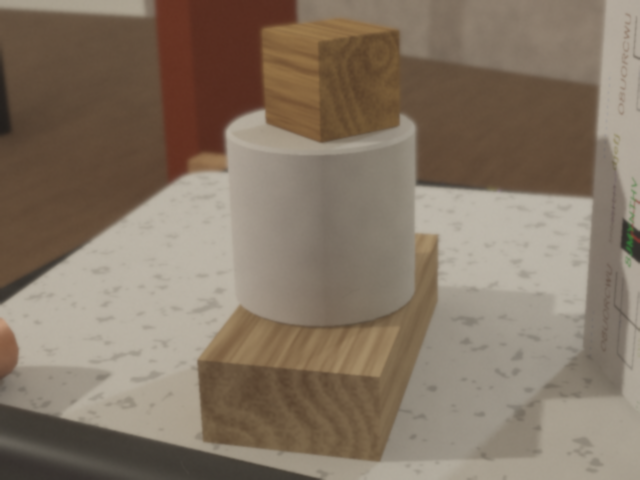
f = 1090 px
Prompt: Estimate the true distance between the cylinder seen at (321, 223) and the surface at (211, 330).
A: 10 cm
B: 20 cm
C: 40 cm
D: 5 cm
Response: A

Prompt: Quick one: depth of the cylinder seen at (321, 223)?
A: 113 cm
B: 34 cm
C: 62 cm
Response: B

Prompt: farther from camera: the surface at (37, 97) or the block seen at (331, 78)?
A: the block seen at (331, 78)
B: the surface at (37, 97)
Response: B

Prompt: I'm wondering how far the block seen at (331, 78) is from the surface at (463, 14).
A: 199 cm
B: 397 cm
C: 99 cm
Response: B

Prompt: What distance is the surface at (273, 441) from the camera at?
A: 20 cm
B: 12 cm
C: 34 cm
Response: C

